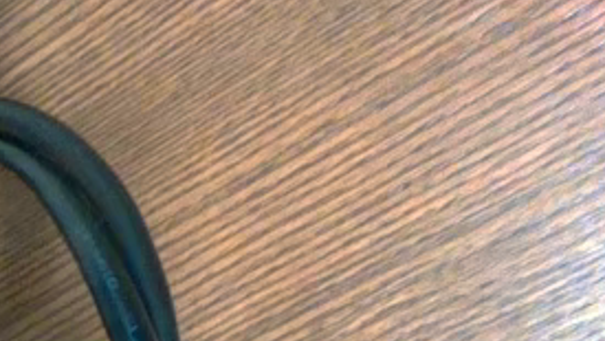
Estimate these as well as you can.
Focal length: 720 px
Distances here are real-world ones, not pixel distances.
What's the distance between the spot at pixel (x=337, y=300) and the spot at pixel (x=540, y=291)? Use a full sentence.

The straight-line distance between the spot at pixel (x=337, y=300) and the spot at pixel (x=540, y=291) is 3.6cm.

Please determine how far apart the spot at pixel (x=526, y=326) and the spot at pixel (x=408, y=196) are. Use a full sentence.

Measured point to point, the spot at pixel (x=526, y=326) and the spot at pixel (x=408, y=196) are 3.1cm apart.

How much distance separates the camera from the spot at pixel (x=540, y=291)? Use a full sentence.

The z-distance from the camera to the spot at pixel (x=540, y=291) is 13.7cm.

I'd like the distance from the camera to the spot at pixel (x=463, y=273). Use a full sentence.

The range from the camera to the spot at pixel (x=463, y=273) is 13.9cm.

